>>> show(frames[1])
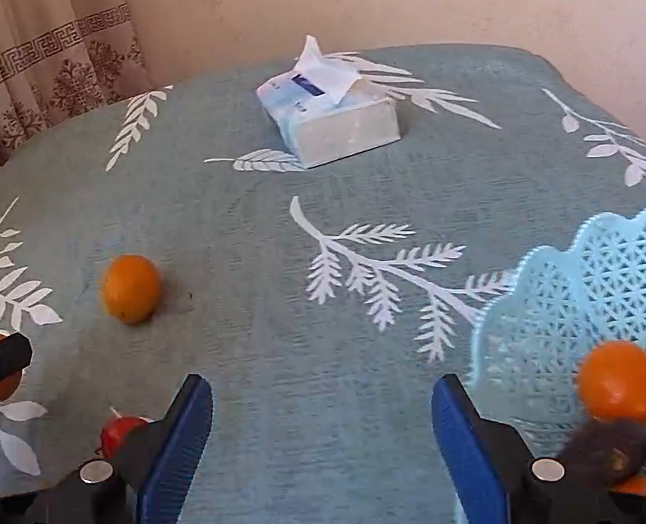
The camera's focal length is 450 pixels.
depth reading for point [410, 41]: 106 cm
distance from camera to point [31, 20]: 64 cm
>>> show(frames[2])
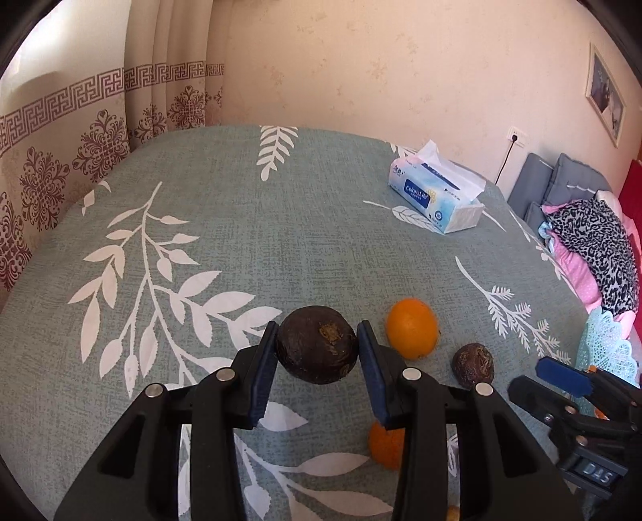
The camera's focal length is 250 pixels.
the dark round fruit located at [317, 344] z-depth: 10 cm
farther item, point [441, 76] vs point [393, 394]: Point [441, 76]
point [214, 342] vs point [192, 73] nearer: Point [214, 342]
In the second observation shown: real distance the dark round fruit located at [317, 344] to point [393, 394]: 4 cm
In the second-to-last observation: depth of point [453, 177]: 32 cm
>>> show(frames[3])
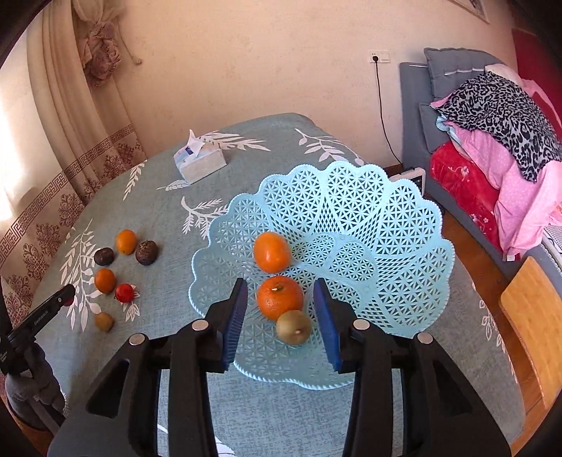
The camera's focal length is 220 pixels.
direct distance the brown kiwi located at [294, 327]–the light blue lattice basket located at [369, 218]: 14 cm
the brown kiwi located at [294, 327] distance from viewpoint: 14 cm
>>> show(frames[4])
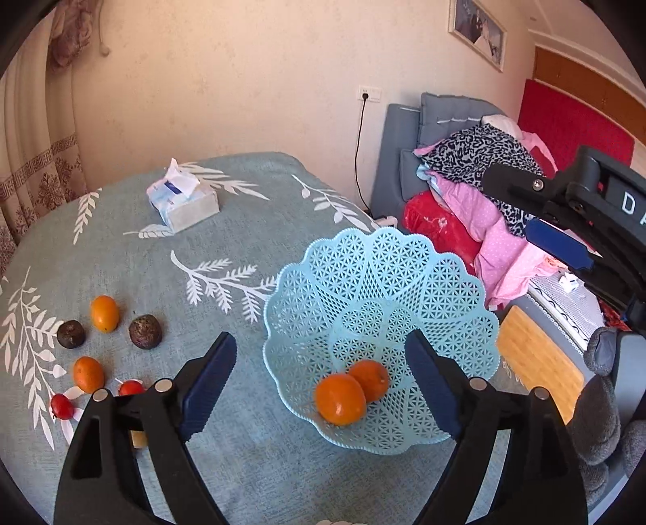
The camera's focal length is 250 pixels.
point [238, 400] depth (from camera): 19 cm
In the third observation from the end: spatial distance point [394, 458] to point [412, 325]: 9 cm
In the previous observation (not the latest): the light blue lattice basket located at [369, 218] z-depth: 21 cm
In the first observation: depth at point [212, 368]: 23 cm
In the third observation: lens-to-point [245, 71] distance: 92 cm
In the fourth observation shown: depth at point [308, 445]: 17 cm
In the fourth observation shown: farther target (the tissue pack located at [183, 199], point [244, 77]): Point [244, 77]
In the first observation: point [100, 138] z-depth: 51 cm
